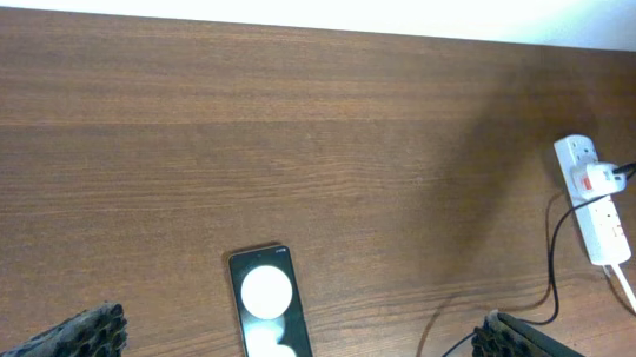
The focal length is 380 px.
- Does the phone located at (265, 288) sit on the left-hand side of the gripper in this picture? Yes or no?
- yes
- How far must I push the gripper forward so the fingertips line up with the phone? Roughly is fine.
- ~26 centimetres
